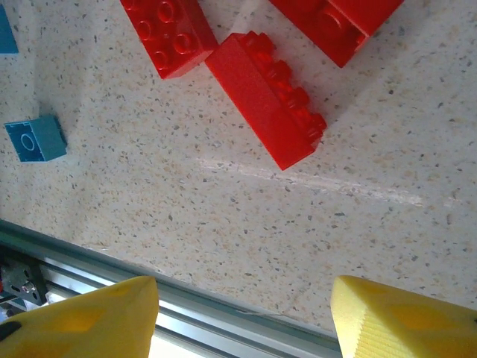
Taking horizontal pixel position as a number rising toward the right, does the small blue brick located at (39, 141) score higher than the long red lego located at (254, 80)? Answer in JSON. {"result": "no"}
If the long red lego located at (254, 80) were picked up and set down right beside the small blue brick located at (39, 141), would it have moved mostly toward the camera or away from the camera? Answer in JSON. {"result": "away from the camera"}
If the long red lego located at (254, 80) is tapped gently on its right side as the camera sees it, so it shifts a bit, are the small blue brick located at (39, 141) and the long red lego located at (254, 80) closer together or further apart afterwards? Answer in JSON. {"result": "closer together"}
Rebuilding this photo as paper cutout layers, should the long red lego located at (254, 80) be placed behind the small blue brick located at (39, 141)? Answer in JSON. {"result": "no"}
